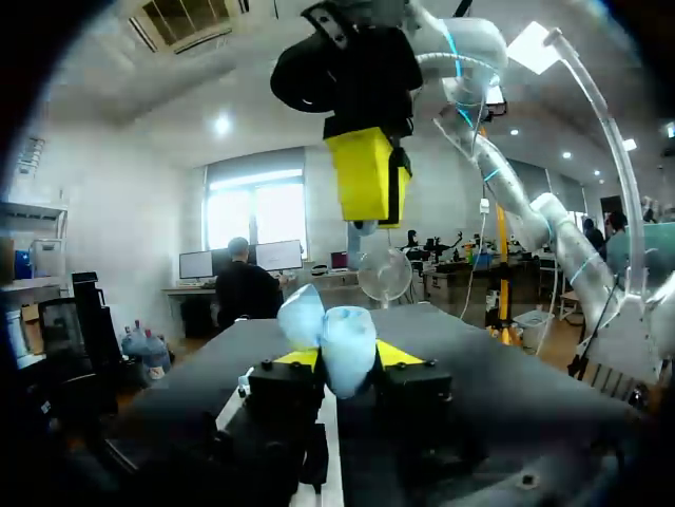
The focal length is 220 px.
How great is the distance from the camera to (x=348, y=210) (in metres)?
0.095

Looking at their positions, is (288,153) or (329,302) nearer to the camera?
(329,302)

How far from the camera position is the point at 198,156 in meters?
2.356

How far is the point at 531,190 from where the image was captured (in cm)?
285.8

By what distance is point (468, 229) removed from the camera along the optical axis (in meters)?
2.841

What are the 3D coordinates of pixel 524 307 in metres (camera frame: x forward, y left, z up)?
(1.591, -1.701, -0.476)

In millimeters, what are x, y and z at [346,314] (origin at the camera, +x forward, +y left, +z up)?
(109, 0, -28)

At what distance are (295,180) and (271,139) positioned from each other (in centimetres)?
66.8

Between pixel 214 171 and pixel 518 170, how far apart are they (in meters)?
5.063

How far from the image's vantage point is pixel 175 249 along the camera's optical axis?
2.339m

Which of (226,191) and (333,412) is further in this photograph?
(226,191)

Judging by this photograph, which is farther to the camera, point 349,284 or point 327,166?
point 327,166

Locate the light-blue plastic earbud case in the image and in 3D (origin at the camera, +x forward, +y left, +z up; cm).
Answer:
[335,340], at (9.4, 0.5, -3.6)

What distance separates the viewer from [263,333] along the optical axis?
22.77 inches

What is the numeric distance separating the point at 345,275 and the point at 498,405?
205.1 centimetres

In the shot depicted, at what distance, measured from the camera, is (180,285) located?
2.223 m

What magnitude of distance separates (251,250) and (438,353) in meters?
2.415

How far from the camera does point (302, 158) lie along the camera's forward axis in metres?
2.779
